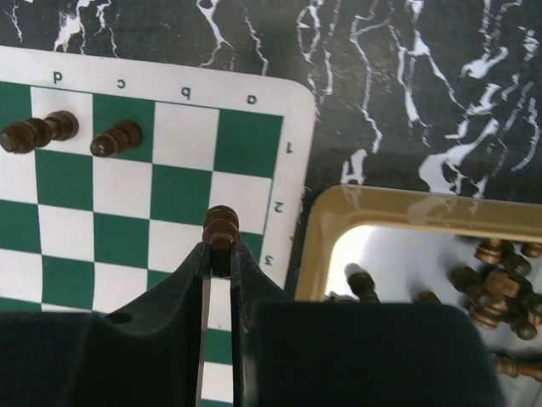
Seen from the camera, the spot at (502,88) lies at a depth of 21 centimeters.
Looking at the spot at (318,267) and the spot at (139,285), what sits nearer the lens is the spot at (318,267).
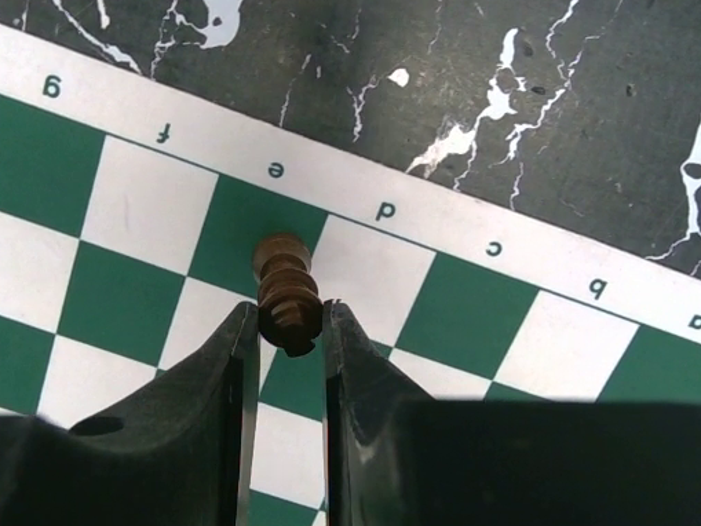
Seen from the camera, the spot at (126,185) lies at a depth of 19 centimeters.
